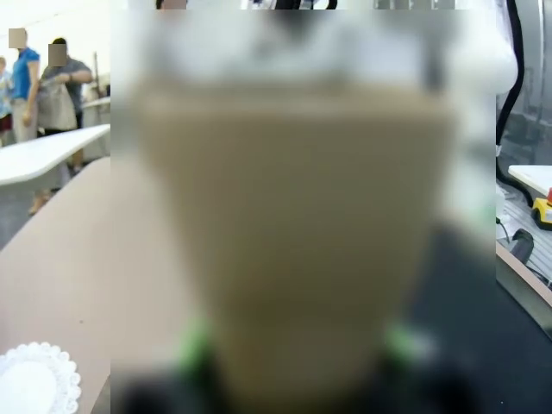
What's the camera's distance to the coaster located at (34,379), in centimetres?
14.7 cm

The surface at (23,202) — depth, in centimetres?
263.3 cm

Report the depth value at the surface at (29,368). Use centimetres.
15.4 cm

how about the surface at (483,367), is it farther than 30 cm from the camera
no

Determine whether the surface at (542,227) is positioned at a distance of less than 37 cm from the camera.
no

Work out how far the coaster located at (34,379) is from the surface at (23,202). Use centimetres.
358.0 cm

